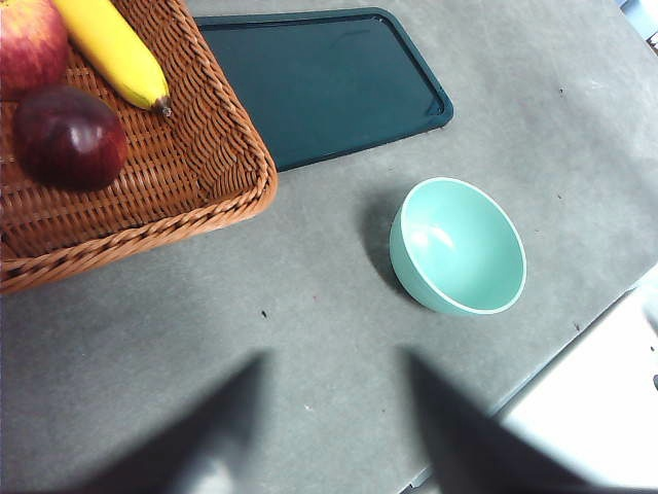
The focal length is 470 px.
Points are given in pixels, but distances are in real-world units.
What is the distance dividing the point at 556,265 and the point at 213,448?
1.602 ft

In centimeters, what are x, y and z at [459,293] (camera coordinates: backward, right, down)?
(-40.5, 10.6, 4.0)

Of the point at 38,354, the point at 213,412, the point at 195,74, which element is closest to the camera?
the point at 213,412

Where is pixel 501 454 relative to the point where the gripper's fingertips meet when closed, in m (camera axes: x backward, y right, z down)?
(0.049, 0.025, 0.003)

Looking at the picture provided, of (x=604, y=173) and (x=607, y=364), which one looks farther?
(x=604, y=173)

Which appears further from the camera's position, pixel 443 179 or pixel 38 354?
pixel 443 179

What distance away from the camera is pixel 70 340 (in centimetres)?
28.2

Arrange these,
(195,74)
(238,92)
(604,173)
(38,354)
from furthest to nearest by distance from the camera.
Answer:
(604,173), (238,92), (195,74), (38,354)

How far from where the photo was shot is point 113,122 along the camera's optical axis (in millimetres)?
282

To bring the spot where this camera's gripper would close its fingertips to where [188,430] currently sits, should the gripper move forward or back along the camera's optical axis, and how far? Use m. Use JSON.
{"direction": "back", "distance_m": 0.041}

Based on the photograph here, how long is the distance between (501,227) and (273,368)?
0.761 ft

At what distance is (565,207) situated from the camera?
0.545 m

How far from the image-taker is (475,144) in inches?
20.68

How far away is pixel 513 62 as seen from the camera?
632 millimetres

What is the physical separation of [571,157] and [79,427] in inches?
23.23

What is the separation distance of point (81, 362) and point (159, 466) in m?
0.244

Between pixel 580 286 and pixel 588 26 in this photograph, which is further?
pixel 588 26

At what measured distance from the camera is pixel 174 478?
0.069 meters

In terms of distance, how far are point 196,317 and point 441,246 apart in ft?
0.756

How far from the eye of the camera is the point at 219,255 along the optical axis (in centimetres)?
34.3

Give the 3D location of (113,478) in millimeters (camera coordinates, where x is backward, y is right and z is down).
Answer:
(-70, -33, 34)

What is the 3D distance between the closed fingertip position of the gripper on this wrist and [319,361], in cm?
22.5

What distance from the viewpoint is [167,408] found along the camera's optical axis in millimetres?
288

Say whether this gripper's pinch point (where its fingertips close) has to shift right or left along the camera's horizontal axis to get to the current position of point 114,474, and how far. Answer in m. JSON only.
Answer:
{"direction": "left", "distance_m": 0.034}

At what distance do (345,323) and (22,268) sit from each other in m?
0.215

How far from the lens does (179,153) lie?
0.353 m

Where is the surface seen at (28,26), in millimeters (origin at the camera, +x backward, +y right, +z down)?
(-274, -182, -130)
